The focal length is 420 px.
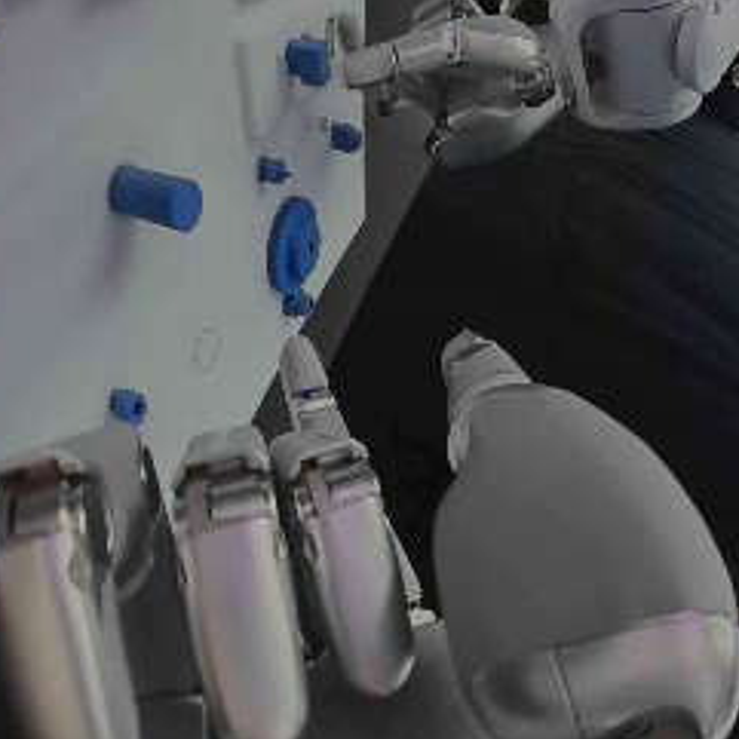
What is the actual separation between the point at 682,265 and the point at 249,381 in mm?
1496

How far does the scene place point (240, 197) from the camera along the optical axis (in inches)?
9.53

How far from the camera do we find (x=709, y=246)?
1258mm

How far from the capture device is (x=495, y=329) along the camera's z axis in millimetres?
957

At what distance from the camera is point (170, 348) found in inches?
8.12

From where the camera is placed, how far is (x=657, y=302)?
1.054 m

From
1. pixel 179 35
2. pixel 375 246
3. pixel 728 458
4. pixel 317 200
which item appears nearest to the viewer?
pixel 179 35

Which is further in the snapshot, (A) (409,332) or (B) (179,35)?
(A) (409,332)

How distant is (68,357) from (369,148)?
0.358m

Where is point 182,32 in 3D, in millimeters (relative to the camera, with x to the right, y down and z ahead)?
(-90, -123, 159)

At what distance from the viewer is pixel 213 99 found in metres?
0.193

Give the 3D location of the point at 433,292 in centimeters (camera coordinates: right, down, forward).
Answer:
(16.0, -15.5, 101.6)

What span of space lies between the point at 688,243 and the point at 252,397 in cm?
165.5

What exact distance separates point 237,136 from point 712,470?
111.2 centimetres

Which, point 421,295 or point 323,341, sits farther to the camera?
point 421,295

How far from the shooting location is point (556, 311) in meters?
1.002

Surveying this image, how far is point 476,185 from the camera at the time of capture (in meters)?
1.285

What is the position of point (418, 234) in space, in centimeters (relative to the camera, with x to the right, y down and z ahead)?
(13.4, -30.6, 113.2)

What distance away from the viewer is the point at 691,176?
1.574 m

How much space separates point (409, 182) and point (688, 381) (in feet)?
2.941

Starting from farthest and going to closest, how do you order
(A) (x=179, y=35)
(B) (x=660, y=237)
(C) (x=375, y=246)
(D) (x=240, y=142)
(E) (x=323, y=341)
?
(B) (x=660, y=237)
(C) (x=375, y=246)
(E) (x=323, y=341)
(D) (x=240, y=142)
(A) (x=179, y=35)

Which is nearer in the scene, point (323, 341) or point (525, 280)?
point (323, 341)

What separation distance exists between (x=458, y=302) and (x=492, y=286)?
0.113m
